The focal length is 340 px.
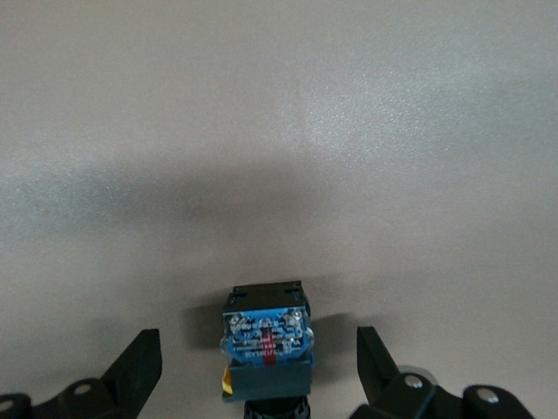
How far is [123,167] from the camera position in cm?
14.9

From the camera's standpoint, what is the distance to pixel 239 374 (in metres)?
0.131

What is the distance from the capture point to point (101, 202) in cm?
15.1

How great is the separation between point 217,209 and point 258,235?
22mm

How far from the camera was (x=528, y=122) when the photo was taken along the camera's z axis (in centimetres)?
14.6

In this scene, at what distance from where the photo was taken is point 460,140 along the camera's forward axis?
0.147 metres

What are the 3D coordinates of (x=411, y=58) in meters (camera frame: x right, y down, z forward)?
(0.055, -0.065, 0.142)

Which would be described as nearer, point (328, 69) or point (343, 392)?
point (328, 69)

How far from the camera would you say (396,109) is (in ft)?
0.476

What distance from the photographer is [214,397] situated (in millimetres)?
166

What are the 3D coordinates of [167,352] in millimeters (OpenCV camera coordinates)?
(-55, 68, 162)

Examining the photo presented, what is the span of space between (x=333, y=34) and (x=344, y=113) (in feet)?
0.107

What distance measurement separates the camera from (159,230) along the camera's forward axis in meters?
0.153

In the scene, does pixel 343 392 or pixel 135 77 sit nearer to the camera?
pixel 135 77

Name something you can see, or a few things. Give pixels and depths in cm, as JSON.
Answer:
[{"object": "button", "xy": [266, 336], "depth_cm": 13.1}]

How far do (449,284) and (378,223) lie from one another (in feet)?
0.148

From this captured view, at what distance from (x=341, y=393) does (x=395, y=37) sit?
0.166 m
